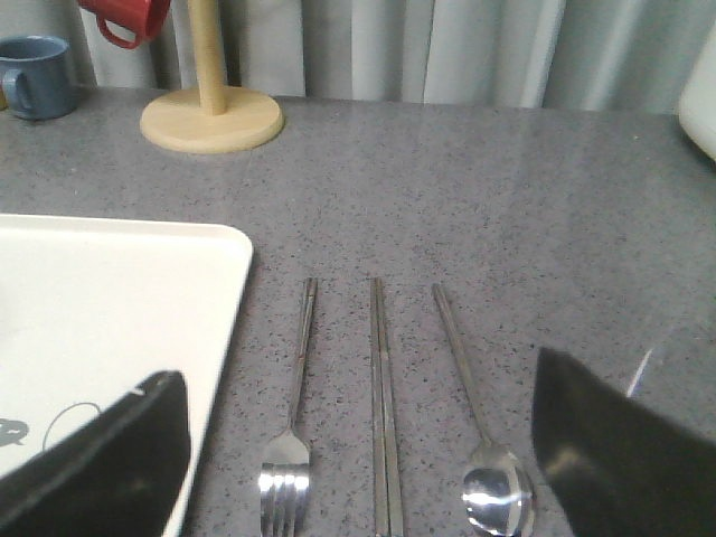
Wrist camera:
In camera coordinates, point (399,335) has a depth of 36.7 centimeters.
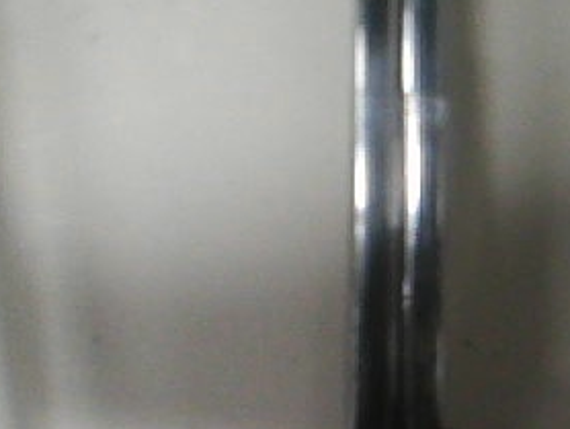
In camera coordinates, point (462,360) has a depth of 12.4 centimeters.
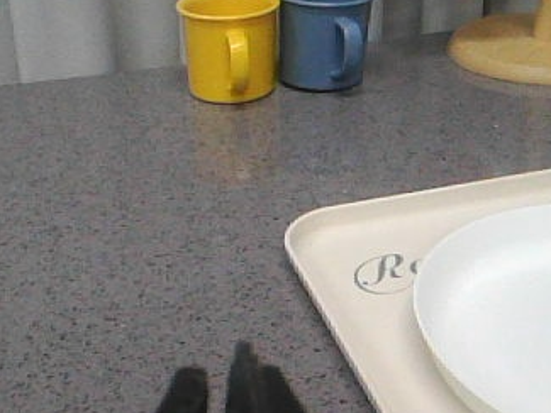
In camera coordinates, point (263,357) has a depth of 37.1 centimeters.
